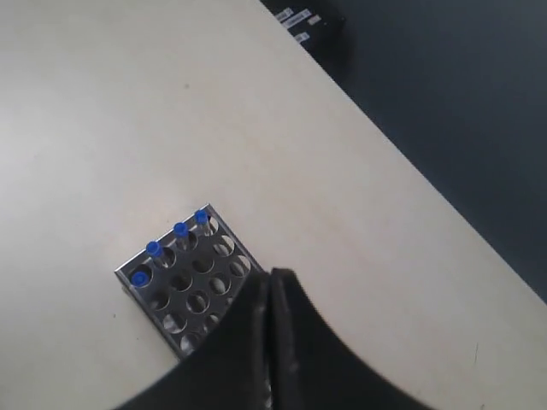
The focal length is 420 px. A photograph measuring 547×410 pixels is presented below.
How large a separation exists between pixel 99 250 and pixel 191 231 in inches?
5.06

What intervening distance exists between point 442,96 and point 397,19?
0.173 m

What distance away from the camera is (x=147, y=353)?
0.445 m

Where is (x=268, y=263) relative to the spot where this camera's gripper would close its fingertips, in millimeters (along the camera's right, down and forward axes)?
(-4, 62, 395)

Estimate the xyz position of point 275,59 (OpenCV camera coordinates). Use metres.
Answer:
(0.005, -0.194, 0.640)

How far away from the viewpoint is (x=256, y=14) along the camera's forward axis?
2.181 feet

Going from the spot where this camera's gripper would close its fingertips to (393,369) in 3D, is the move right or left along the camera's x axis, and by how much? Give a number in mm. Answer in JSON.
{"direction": "right", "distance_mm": 143}

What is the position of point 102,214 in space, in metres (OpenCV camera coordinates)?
(-0.196, 0.032, 0.489)

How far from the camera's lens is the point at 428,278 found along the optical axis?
55.7 centimetres

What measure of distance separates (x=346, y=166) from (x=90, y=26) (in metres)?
0.404

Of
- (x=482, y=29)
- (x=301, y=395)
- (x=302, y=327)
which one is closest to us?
(x=301, y=395)

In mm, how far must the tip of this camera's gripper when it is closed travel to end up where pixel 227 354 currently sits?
46

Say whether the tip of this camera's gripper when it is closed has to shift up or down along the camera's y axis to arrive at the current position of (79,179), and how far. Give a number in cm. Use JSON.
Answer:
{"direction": "up", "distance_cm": 4.0}

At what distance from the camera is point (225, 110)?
58.3cm

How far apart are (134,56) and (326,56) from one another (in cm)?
54.4

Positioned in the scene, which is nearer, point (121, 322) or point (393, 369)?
point (121, 322)

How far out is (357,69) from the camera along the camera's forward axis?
0.982 metres

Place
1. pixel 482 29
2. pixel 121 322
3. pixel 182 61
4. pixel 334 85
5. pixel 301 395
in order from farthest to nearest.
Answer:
pixel 482 29 > pixel 334 85 > pixel 182 61 > pixel 121 322 > pixel 301 395

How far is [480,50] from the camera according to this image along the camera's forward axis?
722mm

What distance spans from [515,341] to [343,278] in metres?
0.243

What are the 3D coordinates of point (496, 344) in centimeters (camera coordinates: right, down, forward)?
(28.5, 20.1, 54.3)

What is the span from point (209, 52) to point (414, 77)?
455mm

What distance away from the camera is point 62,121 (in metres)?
0.522

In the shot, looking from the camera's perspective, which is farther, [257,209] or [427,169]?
[427,169]

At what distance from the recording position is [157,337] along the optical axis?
17.85 inches

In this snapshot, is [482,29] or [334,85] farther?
[482,29]

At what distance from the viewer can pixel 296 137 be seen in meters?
0.595
